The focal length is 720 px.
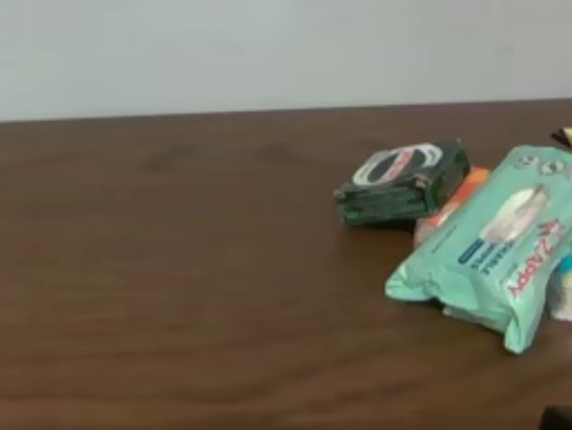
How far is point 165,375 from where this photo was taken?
0.344 m

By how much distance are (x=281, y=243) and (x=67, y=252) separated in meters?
0.131

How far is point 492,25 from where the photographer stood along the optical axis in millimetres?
605

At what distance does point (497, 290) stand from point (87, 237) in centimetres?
23.5

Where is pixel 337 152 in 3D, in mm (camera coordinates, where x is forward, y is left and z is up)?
(563, -36, 47)

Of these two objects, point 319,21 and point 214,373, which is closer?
point 214,373

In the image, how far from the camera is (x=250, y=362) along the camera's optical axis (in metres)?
0.357

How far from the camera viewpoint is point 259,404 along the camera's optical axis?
334 mm

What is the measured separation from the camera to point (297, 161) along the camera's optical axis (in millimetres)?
548

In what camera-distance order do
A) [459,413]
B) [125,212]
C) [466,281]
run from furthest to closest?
[125,212] → [466,281] → [459,413]

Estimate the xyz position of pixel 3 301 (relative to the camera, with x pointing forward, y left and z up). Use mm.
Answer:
(380, 156, -48)

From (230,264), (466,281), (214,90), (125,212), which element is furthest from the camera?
(214,90)

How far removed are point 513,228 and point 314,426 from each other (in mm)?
149

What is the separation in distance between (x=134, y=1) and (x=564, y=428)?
0.510 meters

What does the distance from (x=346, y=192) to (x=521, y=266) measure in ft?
0.399

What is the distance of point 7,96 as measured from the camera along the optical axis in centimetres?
56.6

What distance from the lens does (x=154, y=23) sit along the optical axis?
556 millimetres

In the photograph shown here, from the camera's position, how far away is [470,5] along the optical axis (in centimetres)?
59.4

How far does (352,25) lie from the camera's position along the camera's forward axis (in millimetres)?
585

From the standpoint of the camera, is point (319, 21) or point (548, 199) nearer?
point (548, 199)

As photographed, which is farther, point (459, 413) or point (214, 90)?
point (214, 90)

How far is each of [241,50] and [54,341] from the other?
1.008 feet

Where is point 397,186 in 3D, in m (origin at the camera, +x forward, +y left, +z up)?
(0.448, -0.063, 0.017)
